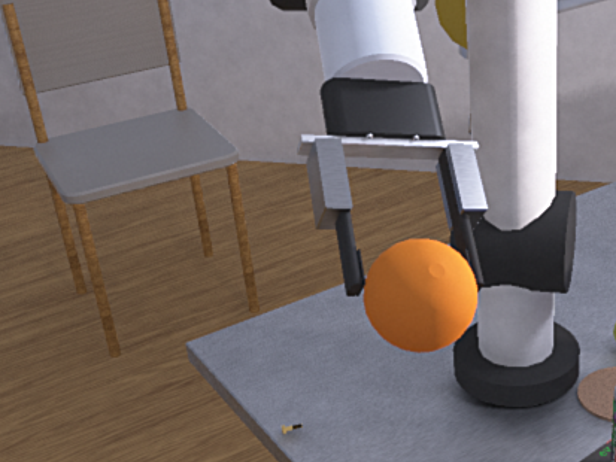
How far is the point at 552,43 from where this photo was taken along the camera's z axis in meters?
0.931

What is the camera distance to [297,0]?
81.2 cm

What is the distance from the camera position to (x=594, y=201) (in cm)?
148.8

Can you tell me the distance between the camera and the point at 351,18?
73.0 cm

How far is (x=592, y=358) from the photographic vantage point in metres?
1.136

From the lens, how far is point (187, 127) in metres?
2.730
